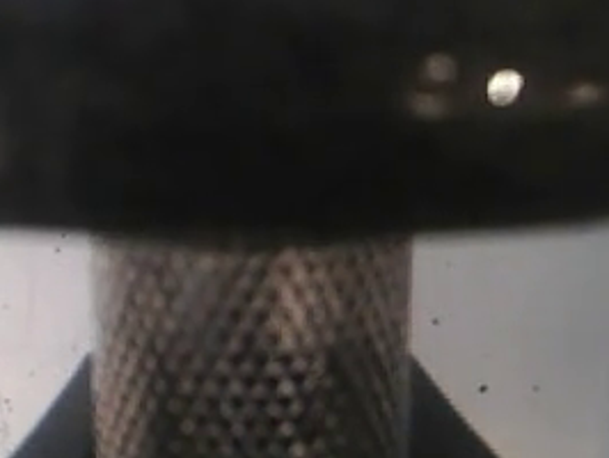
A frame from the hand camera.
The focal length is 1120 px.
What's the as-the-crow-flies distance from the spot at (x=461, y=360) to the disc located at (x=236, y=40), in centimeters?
11.2 cm

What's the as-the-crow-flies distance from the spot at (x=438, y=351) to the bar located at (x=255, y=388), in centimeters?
8.8 cm

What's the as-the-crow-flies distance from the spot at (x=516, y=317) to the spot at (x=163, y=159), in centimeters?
10.8 cm

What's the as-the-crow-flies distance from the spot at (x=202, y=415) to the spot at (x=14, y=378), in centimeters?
9.7 cm

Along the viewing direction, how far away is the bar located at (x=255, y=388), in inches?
3.1 in

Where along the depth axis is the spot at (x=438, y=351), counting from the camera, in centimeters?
16.4 cm

